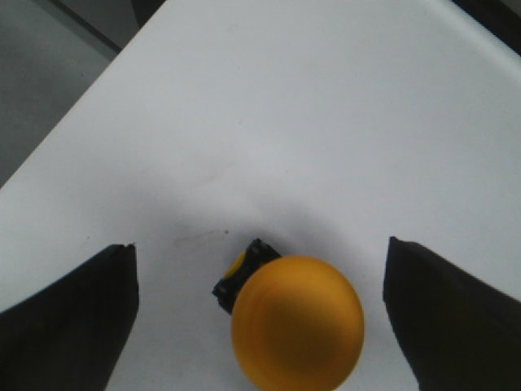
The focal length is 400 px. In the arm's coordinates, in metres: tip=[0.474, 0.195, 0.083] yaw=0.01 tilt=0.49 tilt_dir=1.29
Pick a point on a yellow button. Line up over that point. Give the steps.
Yellow button: at (297, 317)
Where the gripper would land: (259, 293)
Gap right in the picture ~ 0.009 m
Gap up in the picture ~ -0.005 m
Picture right, in the arm's axes = (cos(yaw), sin(yaw)) = (cos(0.01), sin(0.01)) = (1.000, 0.010)
Picture up, in the arm's axes = (-sin(yaw), cos(yaw)) = (-0.010, 1.000)
Move = gap right * picture right + gap up * picture up = 0.009 * (1.000, 0.010) + (-0.005) * (-0.010, 1.000) = (0.009, -0.005) m
New position = tip + move = (0.474, 0.195) + (0.009, -0.005) = (0.483, 0.190) m
Length of the move = sqrt(0.009**2 + (-0.005)**2) = 0.010 m
Already lined up (within 0.02 m)? 0.010 < 0.02, so yes
